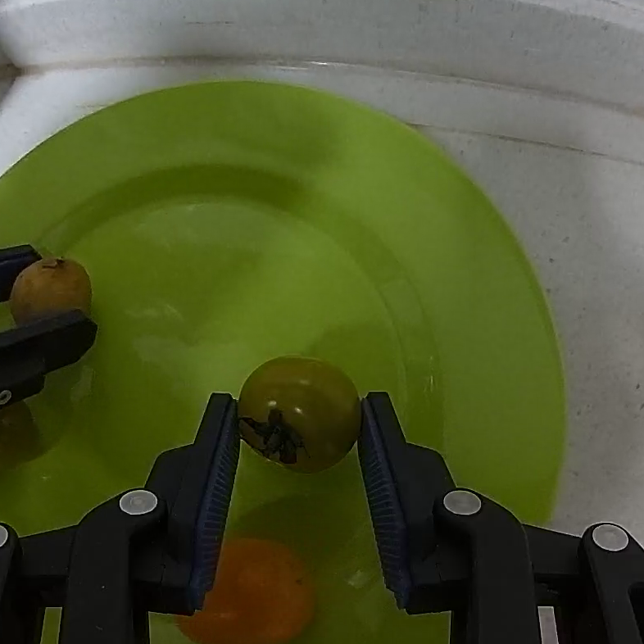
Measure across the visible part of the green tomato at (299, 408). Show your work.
Real span ≈ 2.5 cm
Endpoints: (286, 467), (311, 358)
Apparent span = √((311 − 286)² + (467 − 358)²) = 112 px
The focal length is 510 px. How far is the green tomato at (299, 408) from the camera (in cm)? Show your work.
Depth = focal length × real span ÷ apparent span = 510 × 2.5 ÷ 112 = 11.4 cm
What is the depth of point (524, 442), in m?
0.115
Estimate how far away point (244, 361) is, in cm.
14.8
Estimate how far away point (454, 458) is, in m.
0.121
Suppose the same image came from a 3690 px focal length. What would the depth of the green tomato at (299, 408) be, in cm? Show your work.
Depth = focal length × real span ÷ apparent span = 3690 × 2.5 ÷ 112 = 82.4 cm
